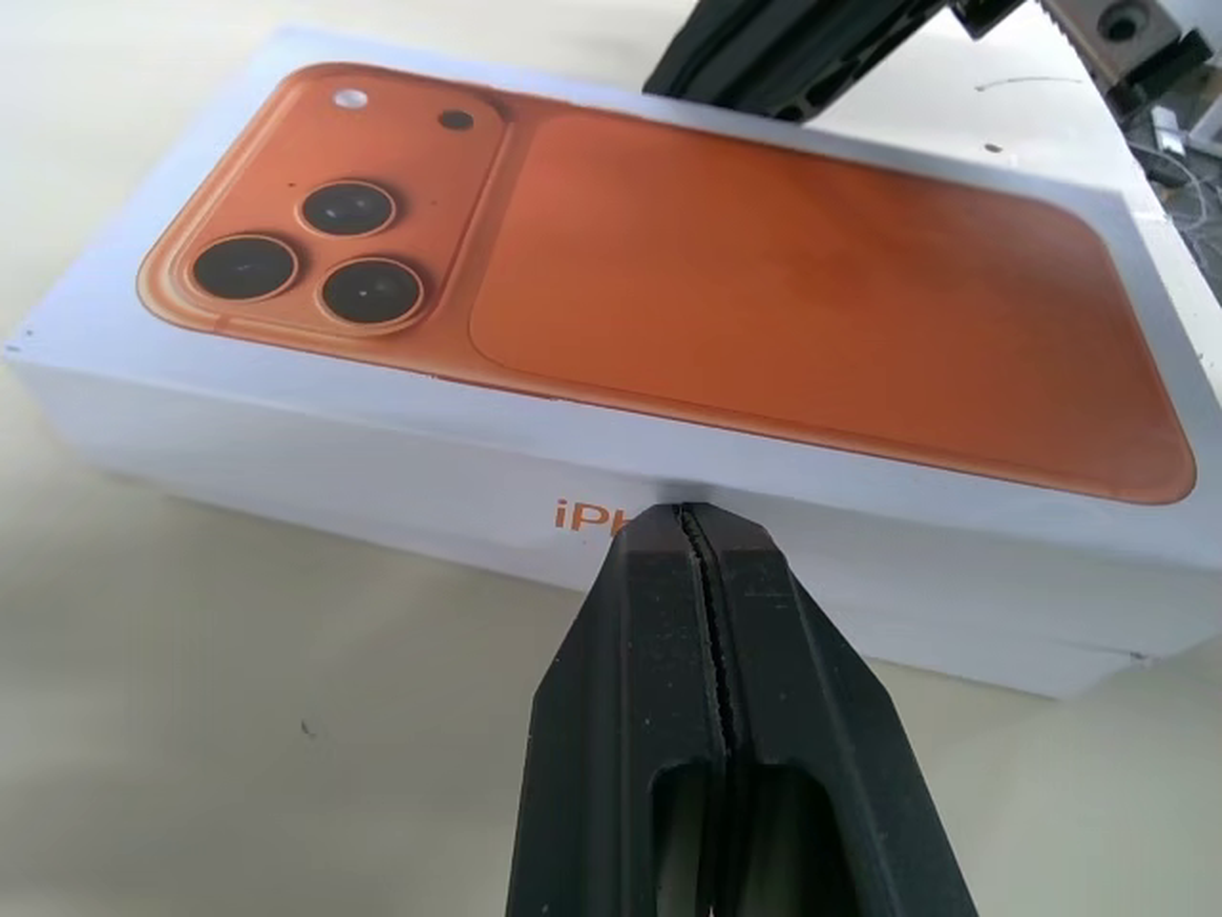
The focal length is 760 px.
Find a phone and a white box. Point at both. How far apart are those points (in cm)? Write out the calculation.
Phone: pixel (451, 230), depth ~ 12.0 cm
White box: pixel (172, 411), depth ~ 10.3 cm
Gap in the image plane ~ 4.6 cm
Depth gap = 12.0 - 10.3 = 1.7 cm
Total distance = sqrt(gap in the image plane**2 + depth gap**2) = sqrt(4.6**2 + 1.7**2) = 4.9 cm
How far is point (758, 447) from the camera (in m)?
0.098
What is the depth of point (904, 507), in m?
0.094
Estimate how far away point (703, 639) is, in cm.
6.5
